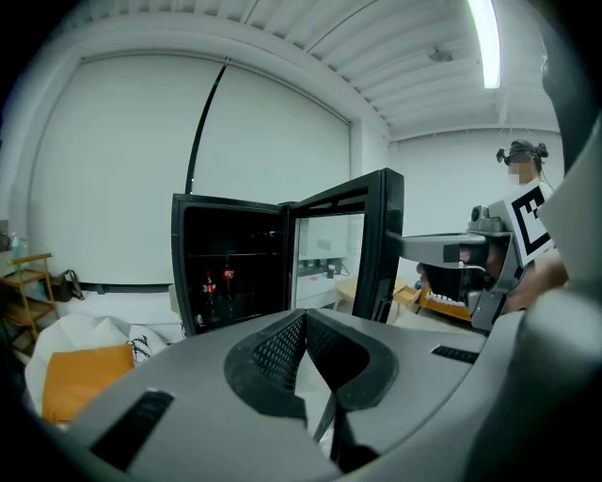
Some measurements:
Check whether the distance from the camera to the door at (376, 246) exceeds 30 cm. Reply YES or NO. NO
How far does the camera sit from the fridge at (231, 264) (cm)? 63.3 cm
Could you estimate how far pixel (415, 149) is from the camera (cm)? 176.8 cm
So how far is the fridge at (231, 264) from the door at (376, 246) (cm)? 65.0 cm
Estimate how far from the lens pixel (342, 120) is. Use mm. 1573 mm
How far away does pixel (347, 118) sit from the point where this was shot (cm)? 156.4 cm
